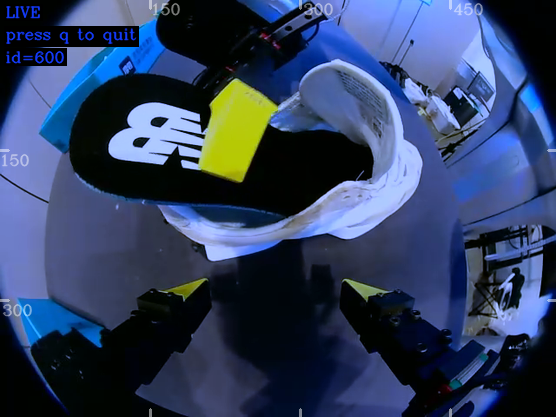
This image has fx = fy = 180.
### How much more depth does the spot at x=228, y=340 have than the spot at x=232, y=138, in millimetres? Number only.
104

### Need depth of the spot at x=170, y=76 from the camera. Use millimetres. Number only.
278

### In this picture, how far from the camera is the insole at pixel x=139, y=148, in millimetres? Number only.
47

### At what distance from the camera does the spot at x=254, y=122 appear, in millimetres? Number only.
62

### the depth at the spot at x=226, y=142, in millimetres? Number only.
61

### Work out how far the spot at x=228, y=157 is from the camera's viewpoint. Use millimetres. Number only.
64

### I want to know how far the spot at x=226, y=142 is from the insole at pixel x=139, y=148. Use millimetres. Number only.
32

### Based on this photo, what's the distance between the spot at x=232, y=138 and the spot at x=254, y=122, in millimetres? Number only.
10

